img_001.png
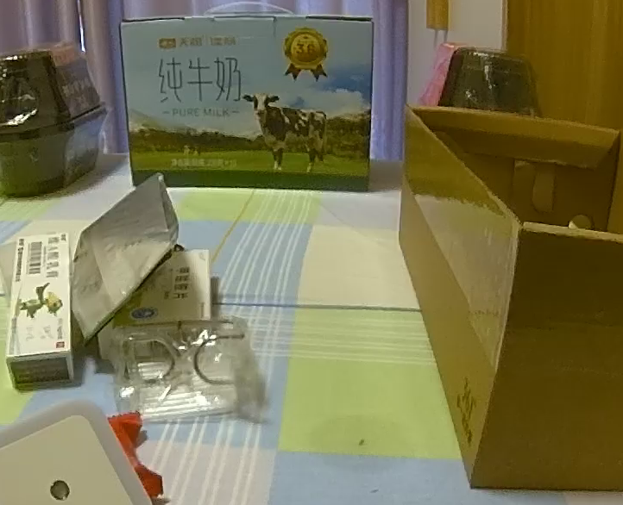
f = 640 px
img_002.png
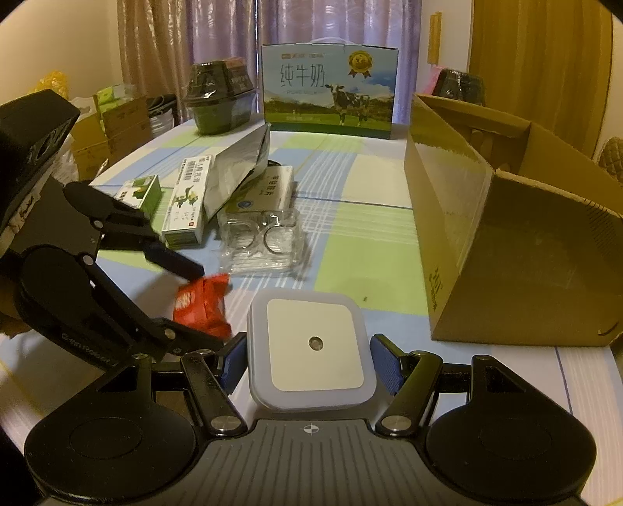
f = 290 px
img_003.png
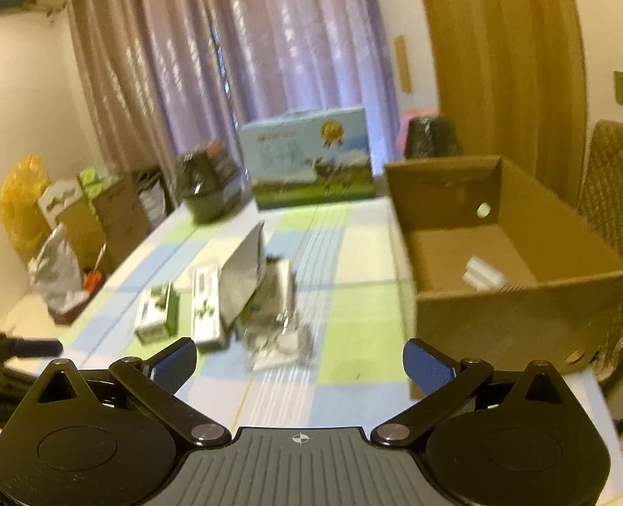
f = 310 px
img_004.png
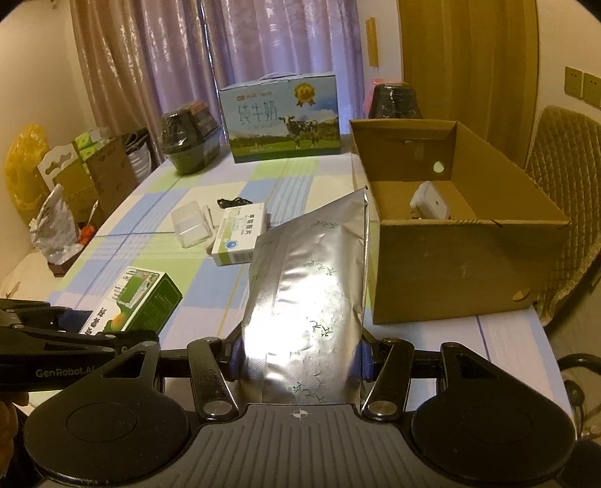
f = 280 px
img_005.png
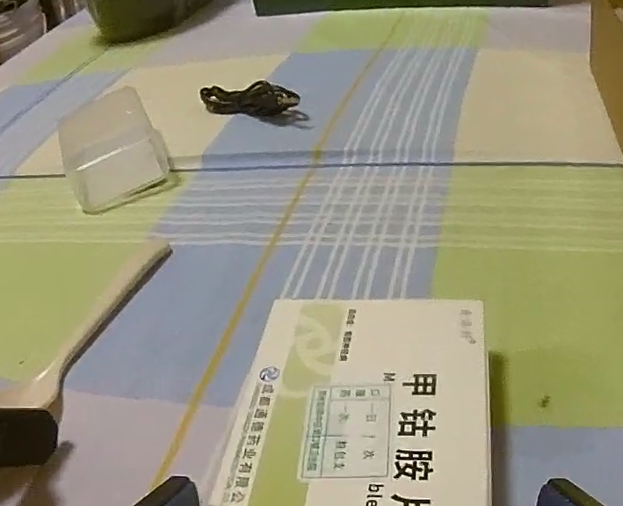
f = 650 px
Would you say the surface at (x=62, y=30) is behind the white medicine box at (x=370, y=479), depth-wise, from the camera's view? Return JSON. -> {"value": true}
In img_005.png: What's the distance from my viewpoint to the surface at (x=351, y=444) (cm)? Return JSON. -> {"value_cm": 16.6}
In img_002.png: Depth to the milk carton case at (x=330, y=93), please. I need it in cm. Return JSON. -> {"value_cm": 50.6}
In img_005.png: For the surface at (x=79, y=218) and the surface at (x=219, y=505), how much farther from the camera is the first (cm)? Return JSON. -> {"value_cm": 19.5}
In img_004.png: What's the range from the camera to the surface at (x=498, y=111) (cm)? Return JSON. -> {"value_cm": 63.3}
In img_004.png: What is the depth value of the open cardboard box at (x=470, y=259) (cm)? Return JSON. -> {"value_cm": 21.8}
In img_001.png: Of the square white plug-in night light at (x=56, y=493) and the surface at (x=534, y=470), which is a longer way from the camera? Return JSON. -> {"value": "surface at (x=534, y=470)"}
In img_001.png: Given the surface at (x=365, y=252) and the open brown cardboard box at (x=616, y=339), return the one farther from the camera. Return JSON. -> {"value": "surface at (x=365, y=252)"}
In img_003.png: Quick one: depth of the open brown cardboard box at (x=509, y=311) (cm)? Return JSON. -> {"value_cm": 20.1}
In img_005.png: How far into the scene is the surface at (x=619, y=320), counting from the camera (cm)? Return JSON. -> {"value_cm": 22.4}
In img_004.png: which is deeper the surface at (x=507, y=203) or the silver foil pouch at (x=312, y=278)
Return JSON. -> {"value": "surface at (x=507, y=203)"}
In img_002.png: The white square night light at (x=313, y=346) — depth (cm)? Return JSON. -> {"value_cm": 12.2}
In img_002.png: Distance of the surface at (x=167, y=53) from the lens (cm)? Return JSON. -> {"value_cm": 122.6}
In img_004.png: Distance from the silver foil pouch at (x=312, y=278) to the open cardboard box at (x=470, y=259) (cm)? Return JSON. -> {"value_cm": 17.4}
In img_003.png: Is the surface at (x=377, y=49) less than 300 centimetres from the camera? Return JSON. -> {"value": true}
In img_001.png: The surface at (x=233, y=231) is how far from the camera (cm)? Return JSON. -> {"value_cm": 60.5}
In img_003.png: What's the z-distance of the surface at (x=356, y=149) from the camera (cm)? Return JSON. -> {"value_cm": 62.0}
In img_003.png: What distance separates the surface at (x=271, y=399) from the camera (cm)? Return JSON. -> {"value_cm": 30.2}
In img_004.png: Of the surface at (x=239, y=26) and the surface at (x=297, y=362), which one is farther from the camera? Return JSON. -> {"value": "surface at (x=239, y=26)"}
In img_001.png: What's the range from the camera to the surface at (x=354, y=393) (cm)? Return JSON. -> {"value_cm": 36.5}
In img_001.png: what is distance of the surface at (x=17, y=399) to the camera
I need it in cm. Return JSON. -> {"value_cm": 33.8}
